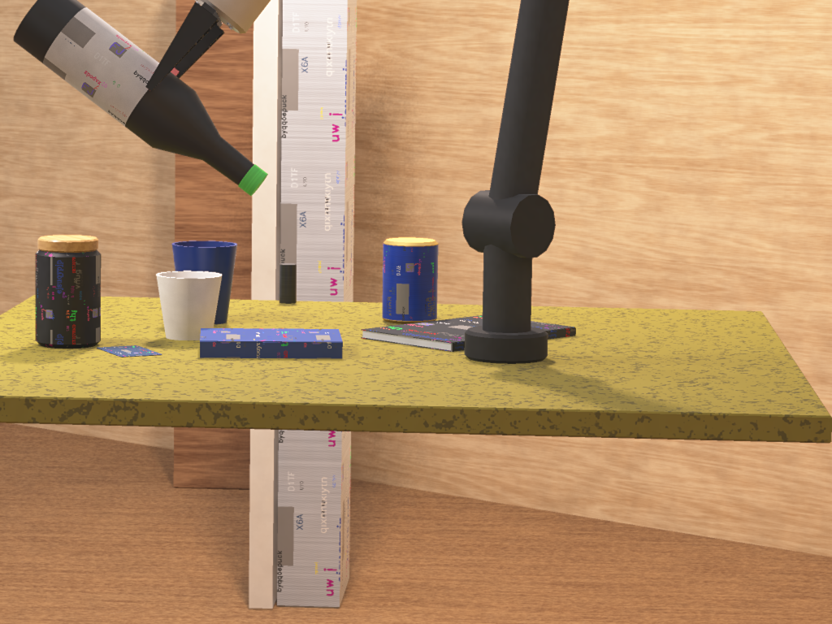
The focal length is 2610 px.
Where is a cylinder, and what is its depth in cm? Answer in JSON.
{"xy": [288, 283], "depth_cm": 368.5}
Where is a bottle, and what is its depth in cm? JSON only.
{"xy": [124, 87], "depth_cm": 274.0}
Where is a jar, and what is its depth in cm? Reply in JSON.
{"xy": [67, 292], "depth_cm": 318.8}
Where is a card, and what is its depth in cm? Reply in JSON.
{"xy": [129, 351], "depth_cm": 318.3}
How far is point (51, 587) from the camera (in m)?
5.276
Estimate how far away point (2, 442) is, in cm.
692.2
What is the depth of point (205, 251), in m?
3.423
